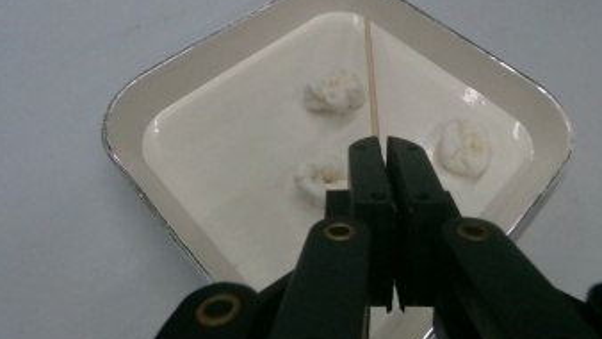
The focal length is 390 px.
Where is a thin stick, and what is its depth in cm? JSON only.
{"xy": [366, 22], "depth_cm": 21.1}
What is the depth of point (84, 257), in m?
0.140
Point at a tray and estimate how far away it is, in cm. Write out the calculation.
Location: (212, 131)
Edge pixels: (122, 169), (534, 82)
Apparent span = sqrt((534 - 122)^2 + (169 - 82)^2) = 421 px
True span ≈ 17.2 cm
Distance from the camera = focal length * true span / apparent span = 390 * 17.2 / 421 = 15.9 cm
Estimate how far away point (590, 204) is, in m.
0.160
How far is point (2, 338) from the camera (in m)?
0.126
